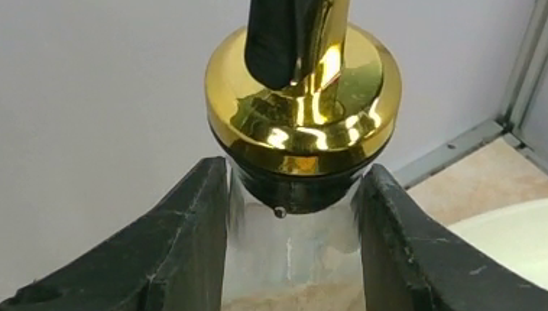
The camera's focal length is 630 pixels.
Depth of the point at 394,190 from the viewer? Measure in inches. 4.9 inches
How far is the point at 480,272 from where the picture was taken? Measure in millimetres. 85 millimetres
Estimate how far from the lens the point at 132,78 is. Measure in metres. 0.452 metres
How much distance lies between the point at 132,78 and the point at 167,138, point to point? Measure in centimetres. 7.4 centimetres
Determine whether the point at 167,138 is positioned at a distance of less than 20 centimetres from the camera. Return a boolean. false
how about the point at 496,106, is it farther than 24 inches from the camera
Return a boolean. true
